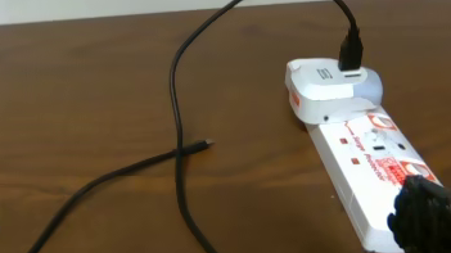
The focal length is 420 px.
Operator: If the gripper and the white socket strip at (362, 148) were listed in the camera's left-to-right order, would the white socket strip at (362, 148) come first?
Robot: no
Operator: If the image is covered over from the bottom upward, is the white adapter at (329, 87) hidden before the white socket strip at (362, 148)?
Robot: no
Operator: To line up the gripper with the white adapter at (329, 87), which way, left or right, should the gripper be moved in the camera's view?
Robot: right
Operator: If the wrist turned the camera toward the white socket strip at (362, 148), would it be turning right or left?
Robot: right
